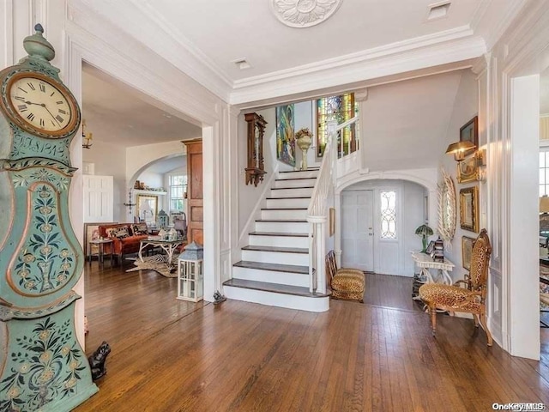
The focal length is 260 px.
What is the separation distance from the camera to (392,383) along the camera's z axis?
1873 mm

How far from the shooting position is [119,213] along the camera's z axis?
7773mm

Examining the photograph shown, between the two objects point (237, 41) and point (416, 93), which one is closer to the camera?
point (237, 41)

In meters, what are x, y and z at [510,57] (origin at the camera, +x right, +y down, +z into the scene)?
(1.98, -1.24, 2.15)

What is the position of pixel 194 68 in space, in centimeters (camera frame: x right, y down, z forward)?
(-94, -161, 301)

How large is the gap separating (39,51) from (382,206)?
696 cm

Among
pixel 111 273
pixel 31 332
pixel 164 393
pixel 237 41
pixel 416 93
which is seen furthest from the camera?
pixel 111 273

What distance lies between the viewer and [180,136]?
6.91m

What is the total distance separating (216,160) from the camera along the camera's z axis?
354cm

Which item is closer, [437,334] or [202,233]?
[437,334]

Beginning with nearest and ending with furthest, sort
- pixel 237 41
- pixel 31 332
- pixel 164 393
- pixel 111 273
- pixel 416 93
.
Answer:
1. pixel 31 332
2. pixel 164 393
3. pixel 237 41
4. pixel 416 93
5. pixel 111 273

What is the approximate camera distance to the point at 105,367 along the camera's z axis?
2031 millimetres

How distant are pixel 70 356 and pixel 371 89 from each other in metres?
4.52

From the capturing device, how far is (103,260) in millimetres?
6465

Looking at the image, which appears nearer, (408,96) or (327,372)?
(327,372)

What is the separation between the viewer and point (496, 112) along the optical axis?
2408mm

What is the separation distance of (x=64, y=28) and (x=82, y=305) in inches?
77.3

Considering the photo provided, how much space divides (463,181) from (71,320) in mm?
4376

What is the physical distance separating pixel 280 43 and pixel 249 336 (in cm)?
305

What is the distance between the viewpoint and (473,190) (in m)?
3.20

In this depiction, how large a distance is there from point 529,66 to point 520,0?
0.49 meters

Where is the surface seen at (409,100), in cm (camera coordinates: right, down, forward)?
(208, -161, 394)

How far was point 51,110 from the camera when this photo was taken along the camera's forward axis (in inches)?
60.7
